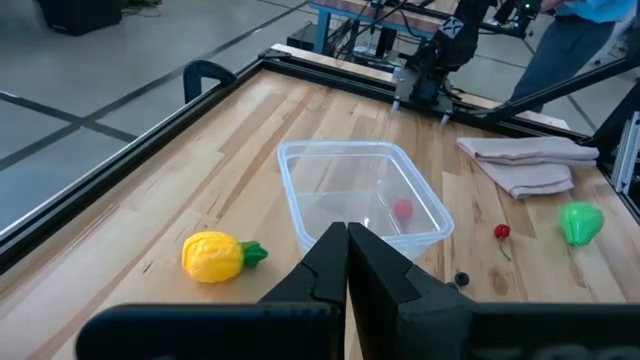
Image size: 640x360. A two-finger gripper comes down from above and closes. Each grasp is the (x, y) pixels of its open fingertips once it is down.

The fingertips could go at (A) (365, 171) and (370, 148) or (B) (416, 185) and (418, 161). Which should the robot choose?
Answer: A

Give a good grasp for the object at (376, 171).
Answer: [[262, 189], [301, 187]]

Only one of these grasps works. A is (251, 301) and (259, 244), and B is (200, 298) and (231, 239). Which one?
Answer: B

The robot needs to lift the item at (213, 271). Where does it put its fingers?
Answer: [[176, 251], [246, 282]]

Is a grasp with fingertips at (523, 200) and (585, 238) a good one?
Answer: No

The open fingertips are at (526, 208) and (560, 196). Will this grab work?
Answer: No

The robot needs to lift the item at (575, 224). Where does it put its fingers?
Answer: [[557, 208], [598, 248]]

